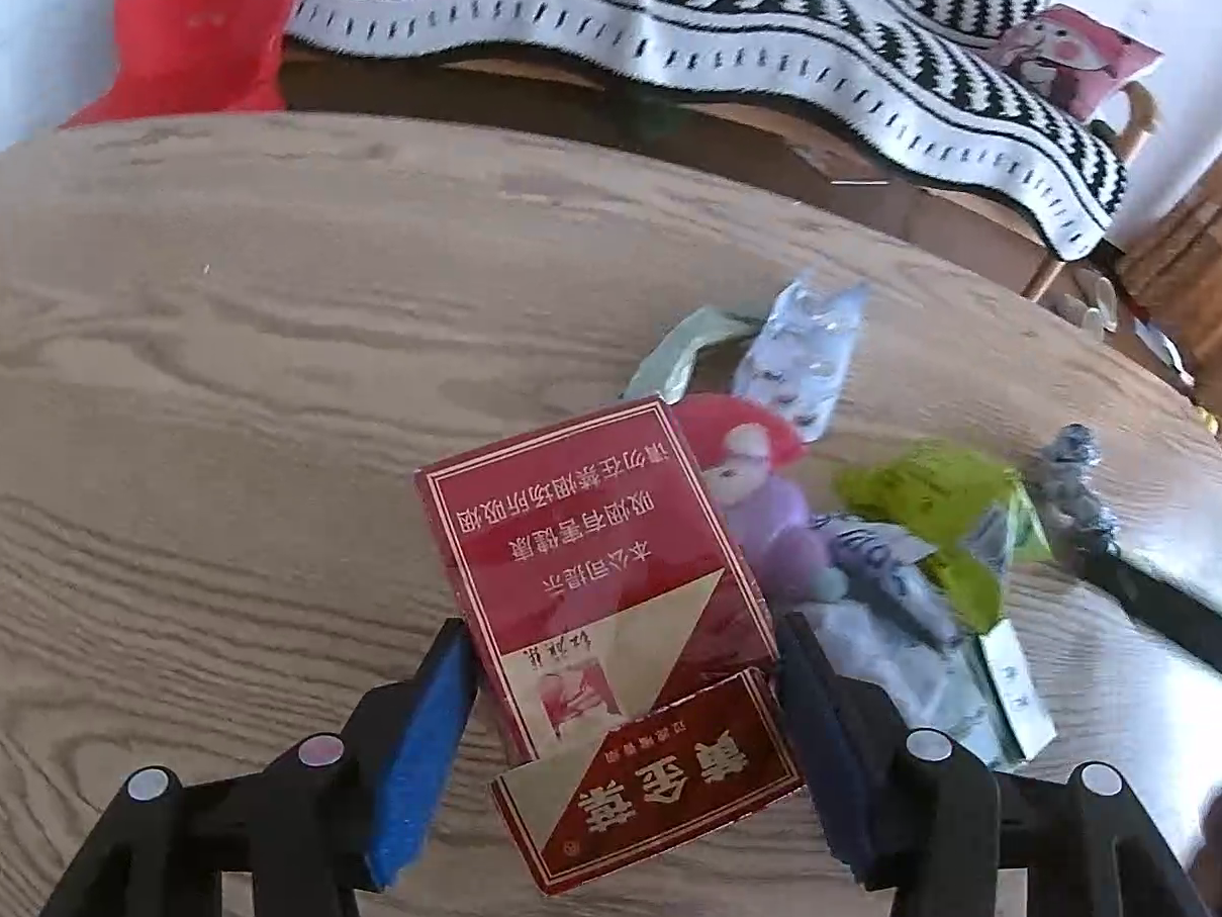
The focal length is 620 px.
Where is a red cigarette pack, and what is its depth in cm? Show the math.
Location: (601, 581)
Endpoints: (467, 620), (725, 532)
Span in the image = √((725 − 467)² + (620 − 532)²) = 273 px
Physical span ≈ 5.3 cm
Distance from the camera = focal length × physical span ÷ span in the image = 620 × 5.3 ÷ 273 = 12.0 cm
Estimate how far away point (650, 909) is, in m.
0.149
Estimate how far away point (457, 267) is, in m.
0.265
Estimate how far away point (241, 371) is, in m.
0.213
